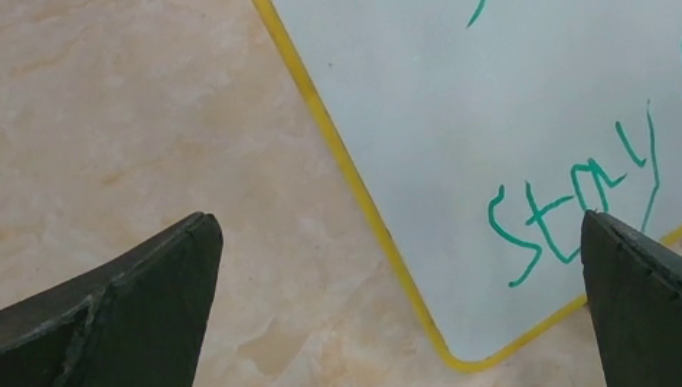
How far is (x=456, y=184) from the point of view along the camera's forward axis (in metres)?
0.278

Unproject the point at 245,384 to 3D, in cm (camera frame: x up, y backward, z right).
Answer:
(-10.8, -37.0, -5.3)

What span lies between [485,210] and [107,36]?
14.05 inches

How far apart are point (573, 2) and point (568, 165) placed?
78 millimetres

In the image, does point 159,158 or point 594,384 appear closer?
point 594,384

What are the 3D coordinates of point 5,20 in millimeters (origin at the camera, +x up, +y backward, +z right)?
(143, -529, -276)

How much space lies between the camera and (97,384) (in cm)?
9.5

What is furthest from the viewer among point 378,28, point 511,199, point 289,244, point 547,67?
point 289,244

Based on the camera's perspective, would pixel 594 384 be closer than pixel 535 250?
No

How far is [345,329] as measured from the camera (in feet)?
1.224

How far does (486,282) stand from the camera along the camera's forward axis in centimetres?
30.3

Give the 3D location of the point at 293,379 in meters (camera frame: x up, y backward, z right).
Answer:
(-0.105, -0.367, -0.026)

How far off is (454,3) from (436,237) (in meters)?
0.105

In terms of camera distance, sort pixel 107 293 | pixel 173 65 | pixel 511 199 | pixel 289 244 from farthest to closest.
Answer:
pixel 173 65
pixel 289 244
pixel 511 199
pixel 107 293

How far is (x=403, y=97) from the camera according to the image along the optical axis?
0.837 ft

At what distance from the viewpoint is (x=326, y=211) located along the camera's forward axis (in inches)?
16.03

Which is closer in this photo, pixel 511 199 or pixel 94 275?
pixel 94 275

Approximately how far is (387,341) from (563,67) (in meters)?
0.186

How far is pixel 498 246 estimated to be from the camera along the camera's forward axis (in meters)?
0.297

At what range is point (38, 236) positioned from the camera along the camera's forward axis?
435 mm

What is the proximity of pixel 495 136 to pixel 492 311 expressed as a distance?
9.2 centimetres

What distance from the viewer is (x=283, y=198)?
1.364ft

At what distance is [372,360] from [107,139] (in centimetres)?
24.8
